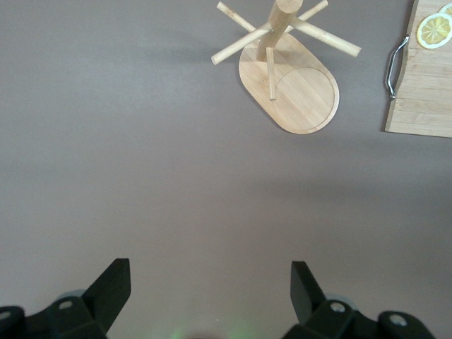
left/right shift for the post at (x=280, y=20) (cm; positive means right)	6
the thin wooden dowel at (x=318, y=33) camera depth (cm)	28
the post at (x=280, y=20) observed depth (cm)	27
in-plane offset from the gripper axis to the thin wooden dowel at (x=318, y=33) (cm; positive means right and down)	10, -19
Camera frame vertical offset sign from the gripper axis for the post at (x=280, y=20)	up
